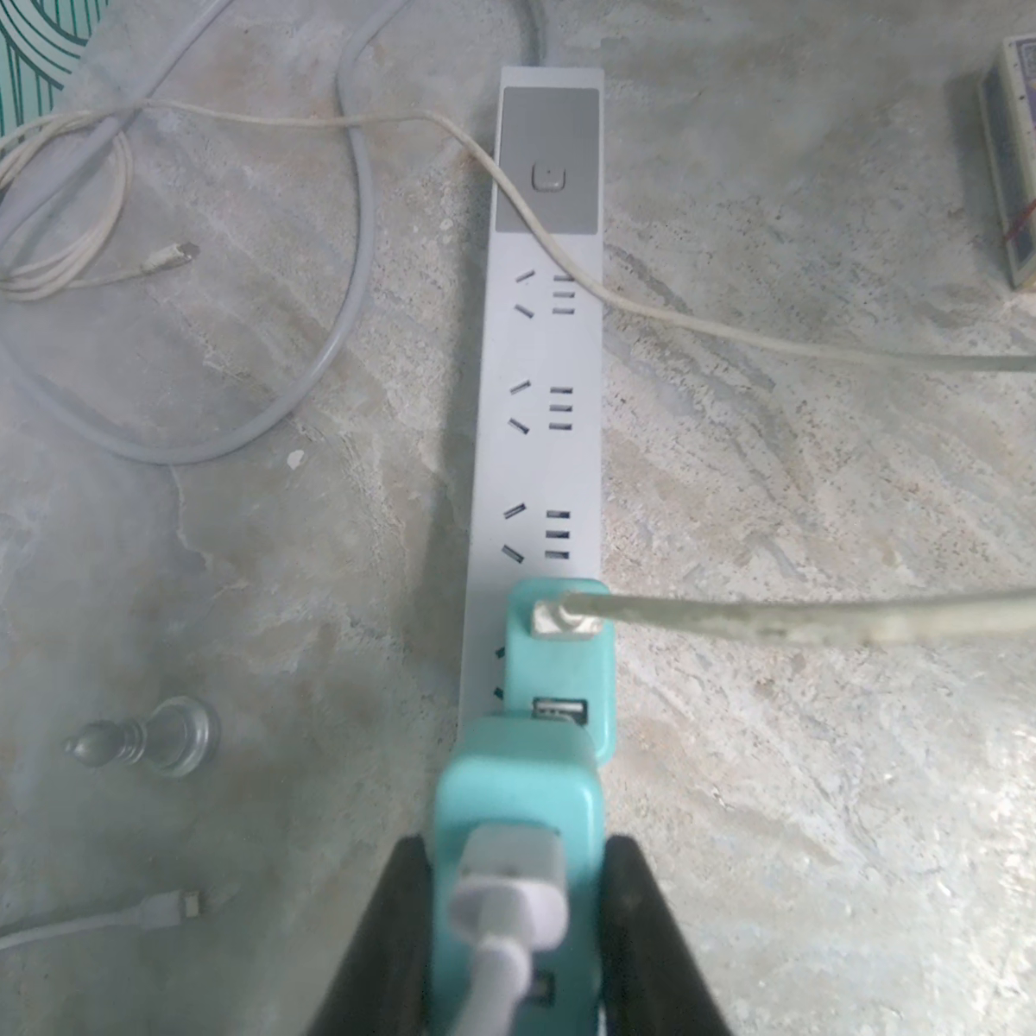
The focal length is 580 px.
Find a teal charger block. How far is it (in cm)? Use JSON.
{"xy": [578, 678], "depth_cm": 13.7}
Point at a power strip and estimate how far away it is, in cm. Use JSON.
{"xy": [538, 483], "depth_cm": 19.5}
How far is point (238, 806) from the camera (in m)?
0.22
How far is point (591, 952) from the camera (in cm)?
7.4
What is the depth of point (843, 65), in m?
0.25
